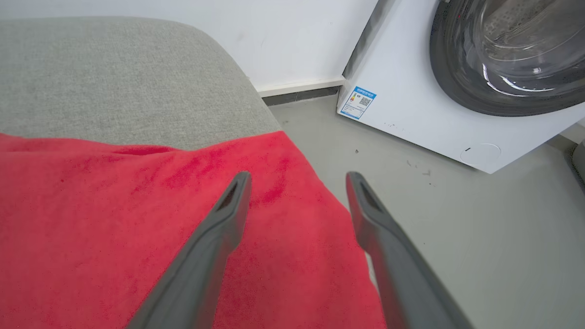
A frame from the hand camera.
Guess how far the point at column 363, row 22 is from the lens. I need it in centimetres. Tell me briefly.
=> Its depth is about 67.0 cm.
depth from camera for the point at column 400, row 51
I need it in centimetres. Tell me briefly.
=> 57.3 cm.
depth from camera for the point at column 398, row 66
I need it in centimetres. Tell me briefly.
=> Approximately 59.9 cm.
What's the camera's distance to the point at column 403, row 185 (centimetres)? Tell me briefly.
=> I'd estimate 68.6 cm.
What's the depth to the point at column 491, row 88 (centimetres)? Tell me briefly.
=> It's roughly 53.3 cm from the lens.
